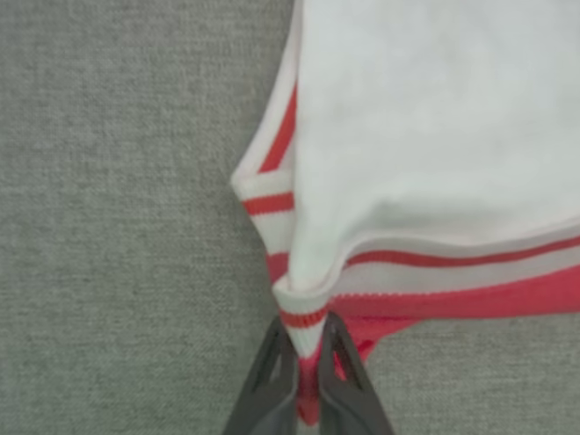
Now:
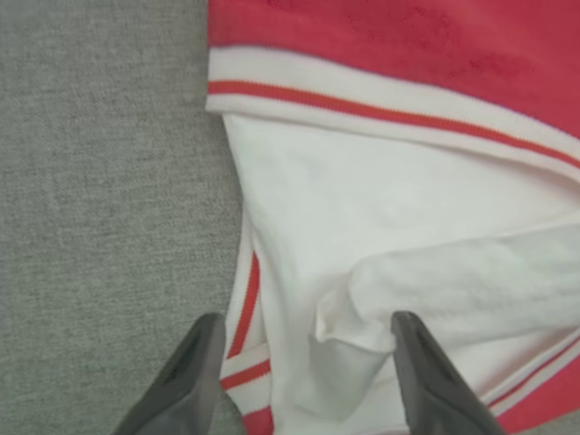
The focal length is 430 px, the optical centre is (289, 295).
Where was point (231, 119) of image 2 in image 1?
out of view
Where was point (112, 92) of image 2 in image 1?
out of view
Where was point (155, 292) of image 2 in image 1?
[178, 87]
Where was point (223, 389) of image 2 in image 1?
[247, 219]
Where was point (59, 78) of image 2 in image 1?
out of view
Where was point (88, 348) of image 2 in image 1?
[91, 144]
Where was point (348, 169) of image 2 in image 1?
out of view
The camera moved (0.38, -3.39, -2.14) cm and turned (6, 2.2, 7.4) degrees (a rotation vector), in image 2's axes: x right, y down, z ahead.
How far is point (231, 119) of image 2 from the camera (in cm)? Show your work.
In image 1: out of view, so can't triangulate
Estimated depth ≈ 12.8 cm
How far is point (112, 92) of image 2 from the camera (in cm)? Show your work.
In image 1: out of view, so can't triangulate
Estimated depth ≈ 13.1 cm
